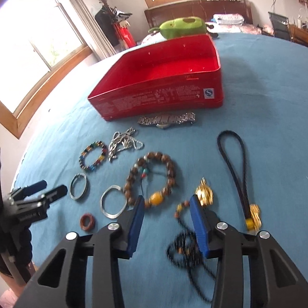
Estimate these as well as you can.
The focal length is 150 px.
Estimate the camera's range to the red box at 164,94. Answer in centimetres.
21.4
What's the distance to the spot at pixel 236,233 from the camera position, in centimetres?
6.1
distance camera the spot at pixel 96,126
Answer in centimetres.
30.6
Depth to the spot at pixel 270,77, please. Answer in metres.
0.205
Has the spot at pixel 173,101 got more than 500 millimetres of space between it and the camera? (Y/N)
N
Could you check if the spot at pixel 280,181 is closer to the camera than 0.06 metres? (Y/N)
N
